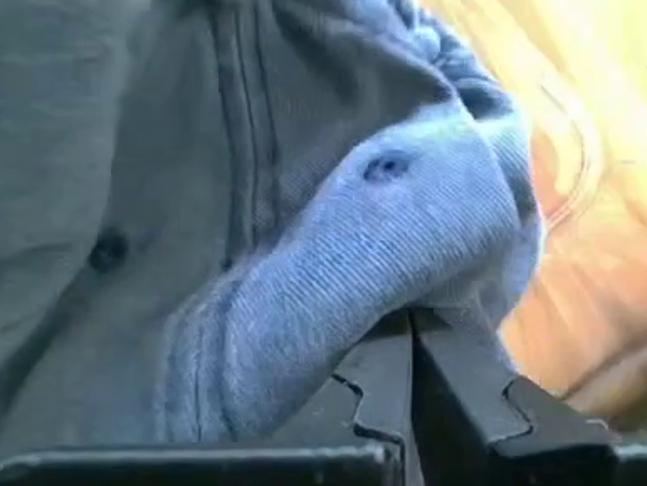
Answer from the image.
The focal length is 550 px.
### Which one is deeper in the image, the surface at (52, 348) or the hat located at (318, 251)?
The surface at (52, 348)

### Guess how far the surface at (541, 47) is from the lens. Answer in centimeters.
Approximately 17.6 centimeters

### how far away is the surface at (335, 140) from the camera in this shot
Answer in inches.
Approximately 5.1 inches

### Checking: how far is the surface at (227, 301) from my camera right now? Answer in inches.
Approximately 4.0 inches

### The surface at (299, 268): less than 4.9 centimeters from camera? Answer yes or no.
No

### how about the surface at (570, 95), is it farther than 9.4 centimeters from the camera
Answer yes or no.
Yes

